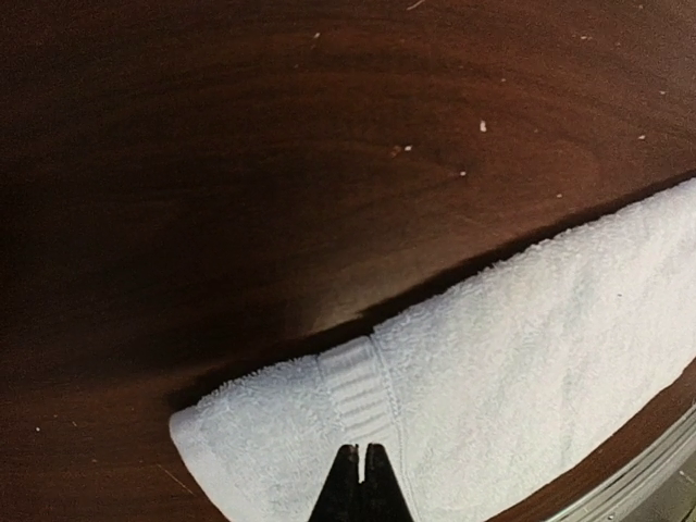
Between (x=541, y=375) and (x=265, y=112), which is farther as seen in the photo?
(x=541, y=375)

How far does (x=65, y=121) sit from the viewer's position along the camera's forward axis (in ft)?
0.291

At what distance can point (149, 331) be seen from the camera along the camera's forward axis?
0.373ft

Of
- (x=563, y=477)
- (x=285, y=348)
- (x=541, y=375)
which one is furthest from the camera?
(x=563, y=477)

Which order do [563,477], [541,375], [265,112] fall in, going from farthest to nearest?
[563,477]
[541,375]
[265,112]

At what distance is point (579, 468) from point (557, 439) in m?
0.075

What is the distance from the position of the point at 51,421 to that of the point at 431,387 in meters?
0.161

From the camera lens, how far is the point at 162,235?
0.108m

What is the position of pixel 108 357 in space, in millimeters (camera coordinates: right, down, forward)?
(-91, 31, 111)

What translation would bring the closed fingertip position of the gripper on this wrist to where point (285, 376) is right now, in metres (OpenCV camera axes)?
(-0.026, -0.017, 0.028)

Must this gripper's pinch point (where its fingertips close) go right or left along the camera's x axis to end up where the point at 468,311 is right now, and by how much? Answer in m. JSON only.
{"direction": "right", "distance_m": 0.041}

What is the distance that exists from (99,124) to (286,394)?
112 mm

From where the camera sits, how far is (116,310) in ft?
0.356

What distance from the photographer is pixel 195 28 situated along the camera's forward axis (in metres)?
0.094

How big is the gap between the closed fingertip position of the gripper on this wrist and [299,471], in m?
0.048

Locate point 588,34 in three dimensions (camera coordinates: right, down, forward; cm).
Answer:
(11.9, -12.2, 13.5)

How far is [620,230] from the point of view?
157mm

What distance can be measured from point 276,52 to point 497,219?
10.5 centimetres

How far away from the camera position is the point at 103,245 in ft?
0.337

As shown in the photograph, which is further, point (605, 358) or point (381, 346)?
point (605, 358)

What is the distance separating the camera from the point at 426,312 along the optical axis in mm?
132

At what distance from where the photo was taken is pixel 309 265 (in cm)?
12.5

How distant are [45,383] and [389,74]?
177 mm

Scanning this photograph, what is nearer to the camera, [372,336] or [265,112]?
[265,112]

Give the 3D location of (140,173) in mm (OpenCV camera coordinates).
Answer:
(-70, -32, 102)

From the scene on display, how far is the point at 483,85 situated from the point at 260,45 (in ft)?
0.280

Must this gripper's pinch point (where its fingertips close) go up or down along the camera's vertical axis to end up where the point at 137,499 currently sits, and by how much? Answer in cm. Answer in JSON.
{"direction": "down", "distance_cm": 5.3}
